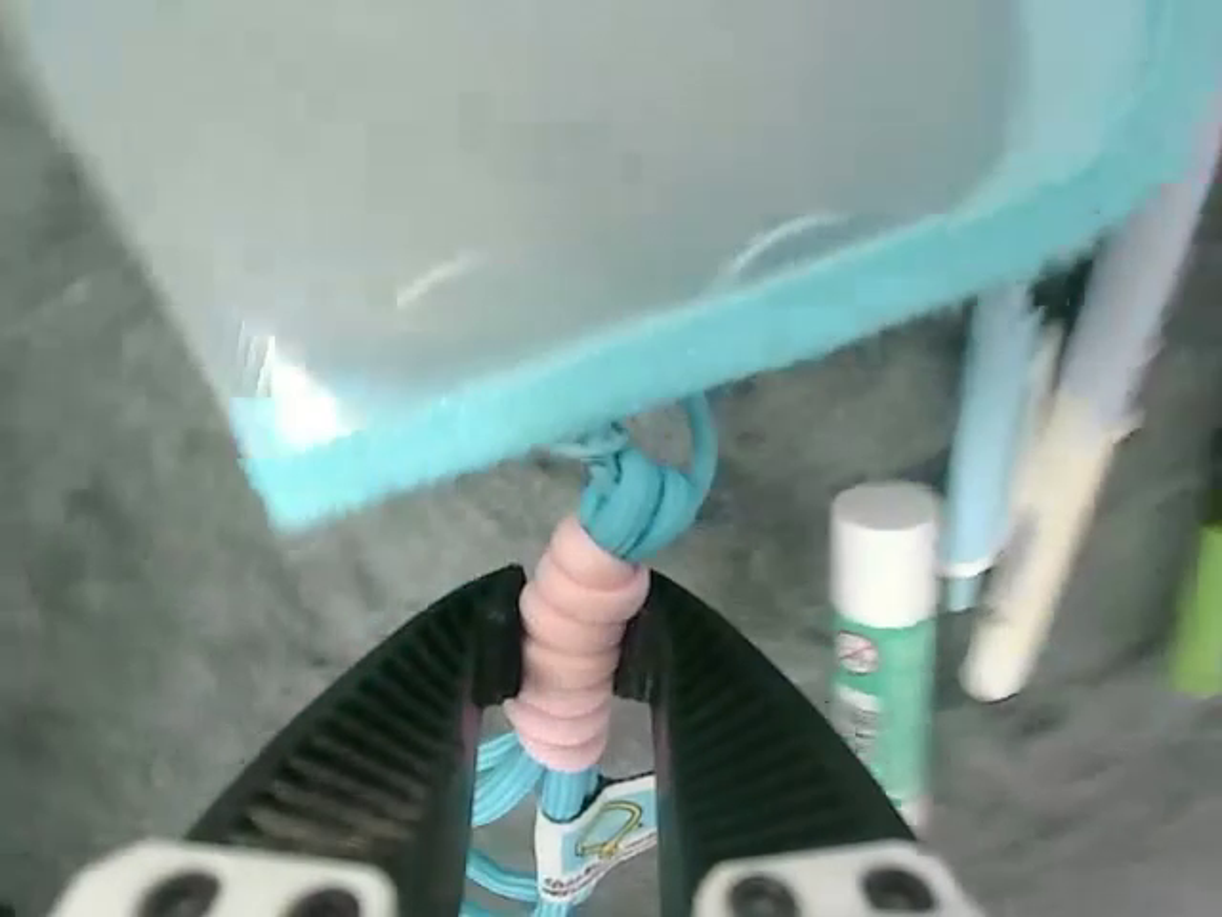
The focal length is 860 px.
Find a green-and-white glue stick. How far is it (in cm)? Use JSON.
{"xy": [883, 631], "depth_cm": 17.0}
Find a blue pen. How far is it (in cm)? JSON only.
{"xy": [993, 428], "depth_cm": 15.8}
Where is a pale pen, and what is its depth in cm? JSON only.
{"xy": [1070, 516], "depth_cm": 16.5}
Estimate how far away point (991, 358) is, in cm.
15.2
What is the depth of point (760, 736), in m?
0.097
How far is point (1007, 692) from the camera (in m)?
0.192
